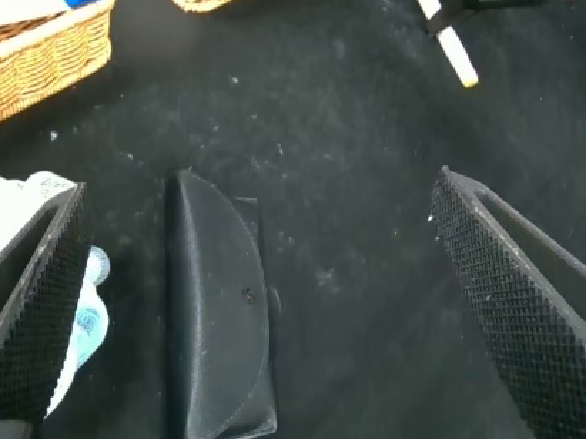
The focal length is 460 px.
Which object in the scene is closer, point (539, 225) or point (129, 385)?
point (129, 385)

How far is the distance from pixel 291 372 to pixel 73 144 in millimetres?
225

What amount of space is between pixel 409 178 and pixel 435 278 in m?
0.09

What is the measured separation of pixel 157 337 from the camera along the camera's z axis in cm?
29.1

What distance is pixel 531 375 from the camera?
3.71 inches

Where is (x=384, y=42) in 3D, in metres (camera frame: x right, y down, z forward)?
(0.092, -0.183, 0.487)

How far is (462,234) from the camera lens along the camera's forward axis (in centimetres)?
11.6

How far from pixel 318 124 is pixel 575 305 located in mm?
336

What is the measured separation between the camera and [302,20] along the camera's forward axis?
1.496ft

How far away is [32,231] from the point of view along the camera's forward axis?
9.2 centimetres

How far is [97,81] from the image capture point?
1.129 feet

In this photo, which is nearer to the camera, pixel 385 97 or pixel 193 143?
pixel 193 143

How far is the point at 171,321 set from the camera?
284 millimetres

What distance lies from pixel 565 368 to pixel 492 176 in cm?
41.5

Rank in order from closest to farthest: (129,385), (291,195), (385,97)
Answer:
(129,385), (291,195), (385,97)

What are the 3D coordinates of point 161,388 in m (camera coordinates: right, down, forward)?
(-0.082, 0.106, 0.281)

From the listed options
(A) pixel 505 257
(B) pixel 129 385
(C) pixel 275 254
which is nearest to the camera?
(A) pixel 505 257

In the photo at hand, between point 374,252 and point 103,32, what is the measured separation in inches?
10.56

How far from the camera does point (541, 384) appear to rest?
91mm

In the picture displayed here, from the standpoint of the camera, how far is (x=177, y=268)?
0.29m

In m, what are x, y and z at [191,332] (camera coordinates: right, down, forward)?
(-0.060, 0.067, 0.267)

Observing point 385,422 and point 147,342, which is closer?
point 147,342

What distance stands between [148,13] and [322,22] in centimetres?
17.5
